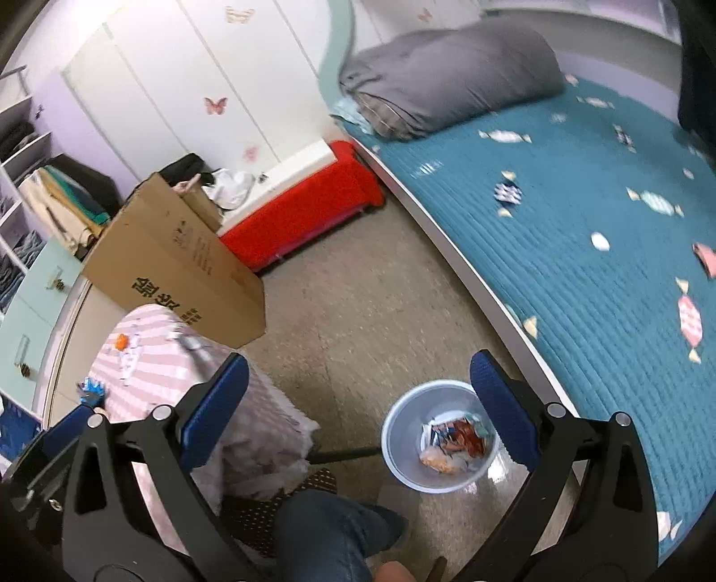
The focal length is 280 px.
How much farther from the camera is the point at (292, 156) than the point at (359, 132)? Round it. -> Something like 10 inches.
